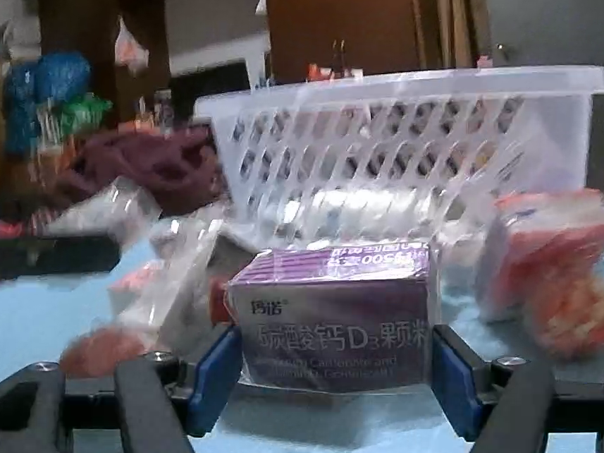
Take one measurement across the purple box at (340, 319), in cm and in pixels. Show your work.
Actual size ≈ 4.7 cm
Endpoints: (240, 326), (429, 313)
Size in the image = √((429 − 240)² + (326 − 313)²) = 189 px
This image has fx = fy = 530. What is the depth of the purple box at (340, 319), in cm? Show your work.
Depth = focal length × actual size / size in the image = 530 × 4.7 / 189 = 13.2 cm
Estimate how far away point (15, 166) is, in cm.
309.5
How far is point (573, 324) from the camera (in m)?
0.207
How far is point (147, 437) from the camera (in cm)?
6.8
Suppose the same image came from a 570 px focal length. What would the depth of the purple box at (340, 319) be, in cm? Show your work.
Depth = focal length × actual size / size in the image = 570 × 4.7 / 189 = 14.2 cm
